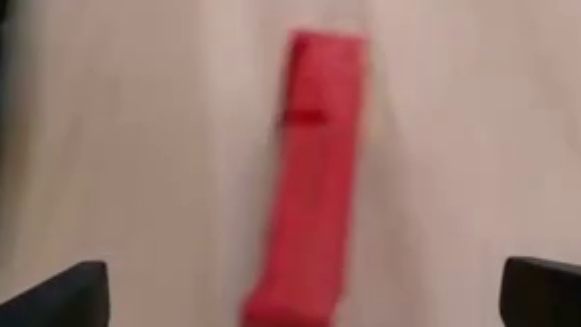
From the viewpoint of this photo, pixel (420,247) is 152 millimeters away.
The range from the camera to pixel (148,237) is 148 millimeters.
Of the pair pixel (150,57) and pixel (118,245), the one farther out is pixel (150,57).
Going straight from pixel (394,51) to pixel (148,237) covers 82 millimeters.
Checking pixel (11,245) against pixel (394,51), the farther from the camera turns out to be pixel (394,51).
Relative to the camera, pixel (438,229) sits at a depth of 154 millimeters.
